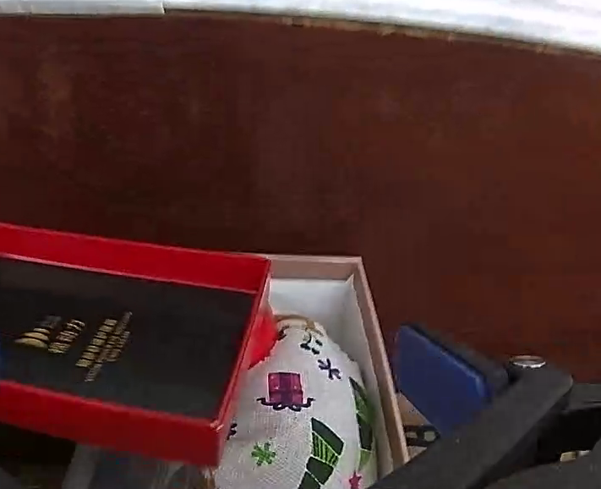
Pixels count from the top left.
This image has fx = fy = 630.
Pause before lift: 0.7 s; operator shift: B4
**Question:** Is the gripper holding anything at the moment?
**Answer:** It doesn't clearly appear to be holding anything.

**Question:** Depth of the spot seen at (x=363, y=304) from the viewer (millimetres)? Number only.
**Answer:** 295

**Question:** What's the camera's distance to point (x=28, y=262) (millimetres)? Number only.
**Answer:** 258

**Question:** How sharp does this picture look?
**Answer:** The picture is somewhat soft and grainy, with fine details a little blurred.

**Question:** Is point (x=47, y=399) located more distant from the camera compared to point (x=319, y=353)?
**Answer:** no

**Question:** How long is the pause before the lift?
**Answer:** 0.7 s

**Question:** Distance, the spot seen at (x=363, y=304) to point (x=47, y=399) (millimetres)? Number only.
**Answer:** 162

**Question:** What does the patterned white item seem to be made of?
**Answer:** Woven fabric

